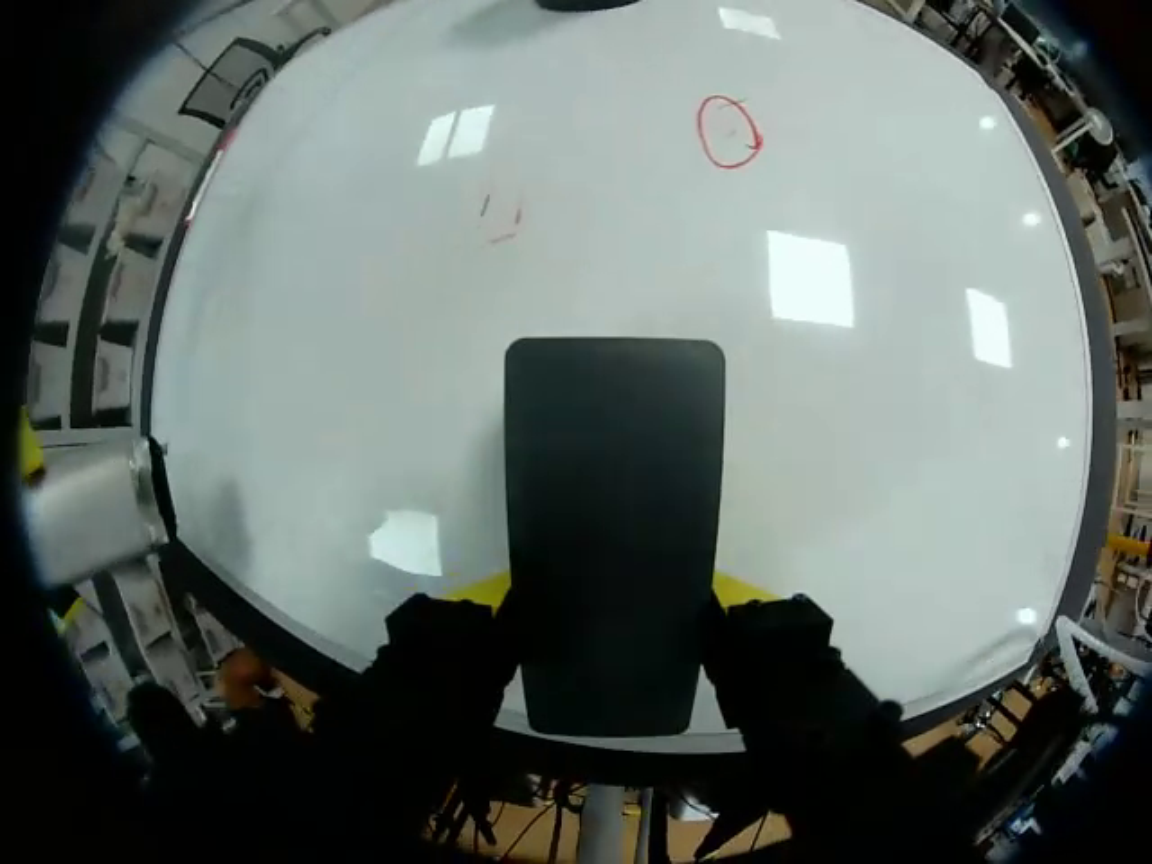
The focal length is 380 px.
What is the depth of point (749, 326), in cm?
12.9
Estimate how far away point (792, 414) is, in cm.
12.8
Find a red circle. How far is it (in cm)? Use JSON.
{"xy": [729, 132], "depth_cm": 12.6}
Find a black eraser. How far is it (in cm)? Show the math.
Position in the image: (612, 452)
Edges: (508, 538), (717, 538)
Size in the image = 717 - 508 = 209 px
True size ≈ 4.8 cm
Distance = focal length · true size / size in the image = 380 · 4.8 / 209 = 8.7 cm
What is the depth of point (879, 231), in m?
0.120
